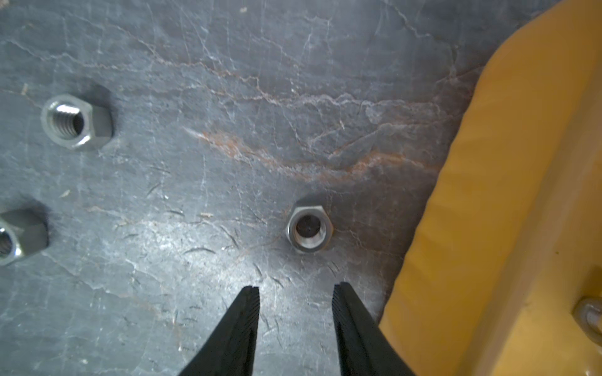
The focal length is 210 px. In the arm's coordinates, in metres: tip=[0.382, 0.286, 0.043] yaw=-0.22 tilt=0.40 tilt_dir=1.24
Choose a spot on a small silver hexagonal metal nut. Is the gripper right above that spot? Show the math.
Small silver hexagonal metal nut: pixel (310, 229)
Spot straight below the gripper: (295, 272)
Gap right in the image ≈ 0.009 m
Gap up in the image ≈ 0.025 m
Image right, in the arm's axes = (cos(yaw), sin(yaw)) = (cos(-0.22), sin(-0.22)) = (0.976, -0.218)
Image up, in the arm's axes = (-sin(yaw), cos(yaw)) = (0.218, 0.976)
Move = gap right × image right + gap up × image up = 0.009 × (0.976, -0.218) + 0.025 × (0.218, 0.976) = (0.014, 0.022) m
Target = tip + move = (0.382, 0.286) + (0.014, 0.022) = (0.396, 0.308) m
Length of the move = √(0.014² + 0.022²) = 0.026 m
Lined up (within 0.02 m)? 0.026 ≥ 0.02, so no
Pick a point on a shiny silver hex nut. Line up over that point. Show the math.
Shiny silver hex nut: pixel (76, 123)
Spot straight below the gripper: (295, 272)
Gap right in the image ≈ -0.117 m
Gap up in the image ≈ 0.078 m
Image right, in the arm's axes = (cos(yaw), sin(yaw)) = (cos(-0.22), sin(-0.22)) = (0.976, -0.218)
Image up, in the arm's axes = (-sin(yaw), cos(yaw)) = (0.218, 0.976)
Move = gap right × image right + gap up × image up = -0.117 × (0.976, -0.218) + 0.078 × (0.218, 0.976) = (-0.097, 0.102) m
Target = tip + move = (0.382, 0.286) + (-0.097, 0.102) = (0.285, 0.388) m
Length of the move = √((-0.097)² + 0.102²) = 0.141 m
Already lined up (within 0.02 m)? 0.141 ≥ 0.02, so no
